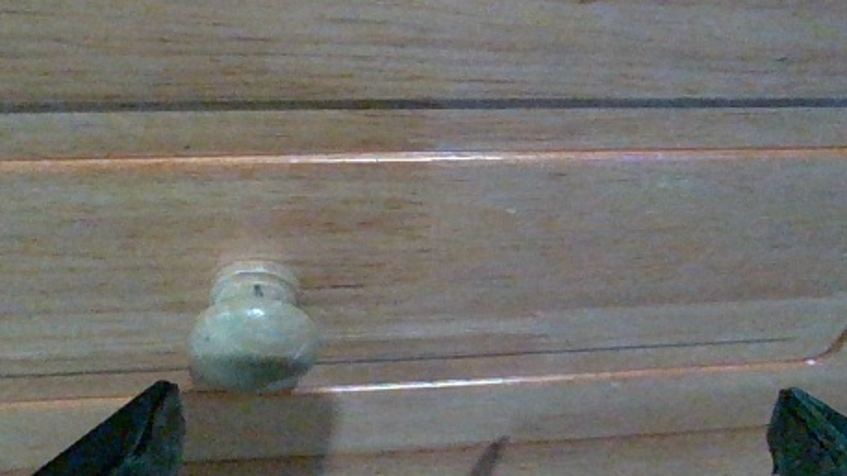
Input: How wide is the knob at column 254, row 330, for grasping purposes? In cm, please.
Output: Approximately 2.2 centimeters
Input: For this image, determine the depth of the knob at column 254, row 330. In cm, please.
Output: Approximately 13.1 centimeters
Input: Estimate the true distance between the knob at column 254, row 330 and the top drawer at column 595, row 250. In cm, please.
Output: Approximately 6.7 centimeters
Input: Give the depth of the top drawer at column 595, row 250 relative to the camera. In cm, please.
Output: Approximately 14.6 centimeters
